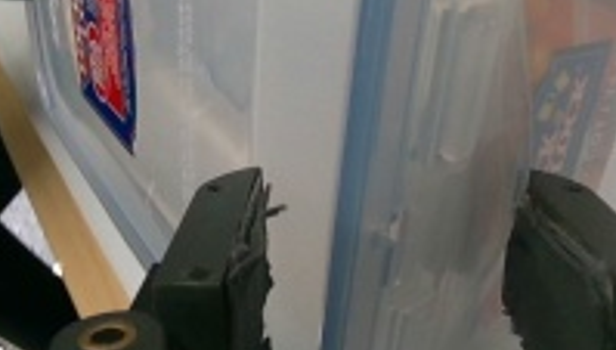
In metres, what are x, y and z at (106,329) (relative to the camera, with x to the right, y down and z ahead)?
(-0.020, 0.016, 0.068)

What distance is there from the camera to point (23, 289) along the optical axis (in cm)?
52.2

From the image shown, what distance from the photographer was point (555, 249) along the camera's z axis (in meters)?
0.08

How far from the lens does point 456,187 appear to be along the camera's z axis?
0.09 metres

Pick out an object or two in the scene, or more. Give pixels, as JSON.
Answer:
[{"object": "container", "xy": [295, 48]}]

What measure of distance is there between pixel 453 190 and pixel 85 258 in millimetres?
222

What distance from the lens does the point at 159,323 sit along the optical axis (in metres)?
0.07

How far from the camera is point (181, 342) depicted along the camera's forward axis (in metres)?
0.07

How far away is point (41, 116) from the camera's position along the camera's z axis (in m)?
0.35

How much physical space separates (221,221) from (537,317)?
0.04 metres

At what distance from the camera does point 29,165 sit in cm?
34.0

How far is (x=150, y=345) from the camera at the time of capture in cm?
6.5

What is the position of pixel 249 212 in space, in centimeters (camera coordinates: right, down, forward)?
(-0.8, 0.5, 8.8)
